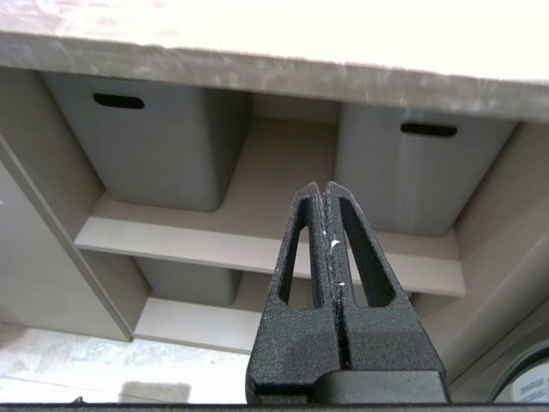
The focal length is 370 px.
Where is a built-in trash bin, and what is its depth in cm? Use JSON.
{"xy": [416, 156], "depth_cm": 54.9}
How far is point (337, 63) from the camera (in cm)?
30.9
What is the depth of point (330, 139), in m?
0.902
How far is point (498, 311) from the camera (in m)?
0.574
